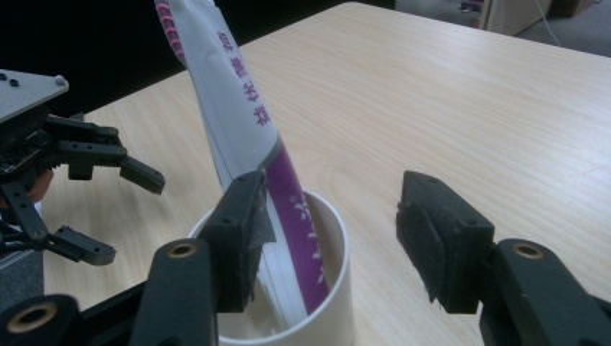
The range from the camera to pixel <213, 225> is 70 millimeters.
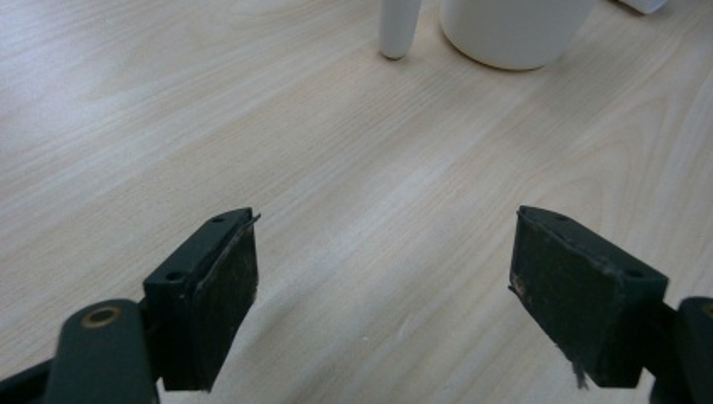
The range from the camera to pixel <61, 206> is 134 millimeters.
